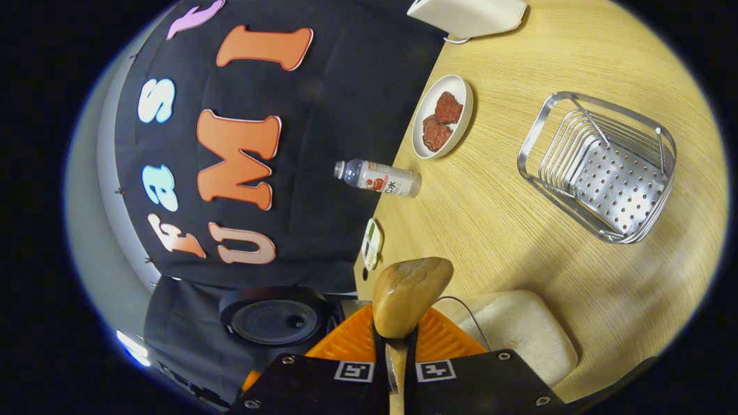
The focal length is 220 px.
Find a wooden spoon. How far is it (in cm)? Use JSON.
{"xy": [407, 293], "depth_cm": 8.9}
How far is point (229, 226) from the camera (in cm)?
70.7
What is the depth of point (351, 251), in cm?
93.8
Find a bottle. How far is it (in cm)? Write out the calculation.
Location: (380, 177)
Opposite edges: (334, 168), (420, 186)
Size in the image = sqrt((420 - 334)**2 + (186 - 168)**2) = 88 px
Physical size ~ 18.9 cm
Distance from the camera = focal length * physical size / size in the image = 220 * 18.9 / 88 = 47.2 cm
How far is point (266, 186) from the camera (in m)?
0.659
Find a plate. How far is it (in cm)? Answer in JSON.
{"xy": [441, 117], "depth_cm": 42.8}
